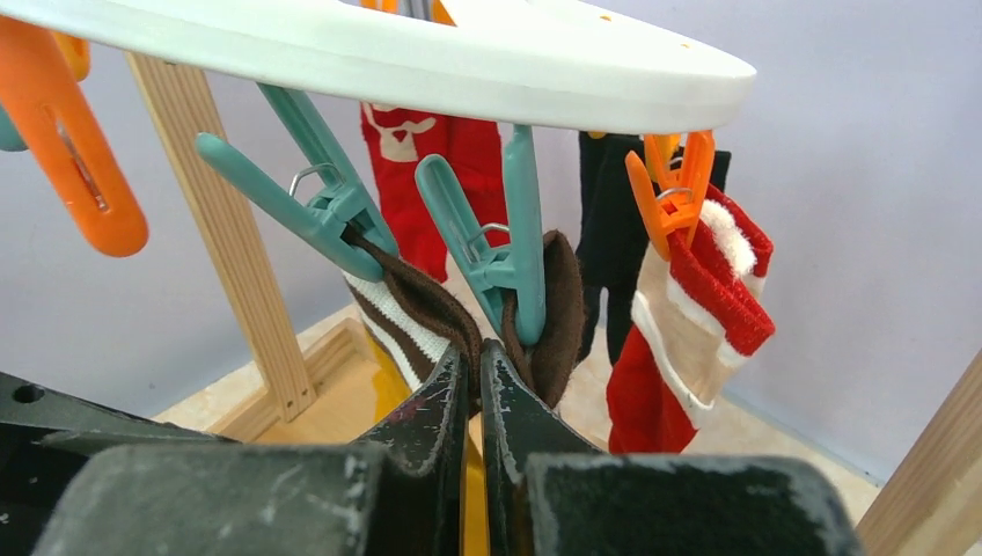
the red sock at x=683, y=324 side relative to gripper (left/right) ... right
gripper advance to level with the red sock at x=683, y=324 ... 0.04 metres
